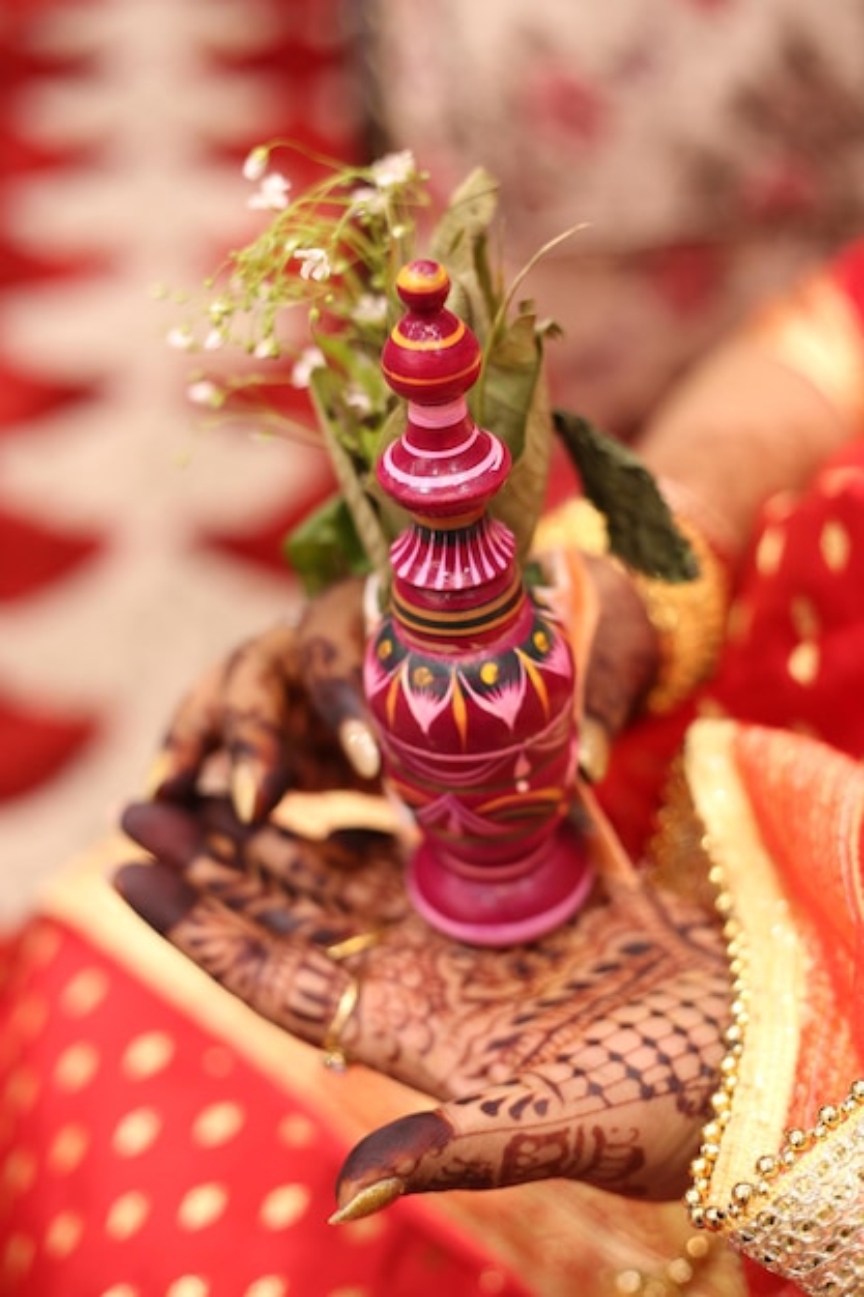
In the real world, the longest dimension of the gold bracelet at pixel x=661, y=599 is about 6.7 centimeters.
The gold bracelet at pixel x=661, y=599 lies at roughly 65.6 centimeters from the camera.
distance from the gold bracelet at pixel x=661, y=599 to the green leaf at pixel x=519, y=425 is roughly 15.2 centimeters
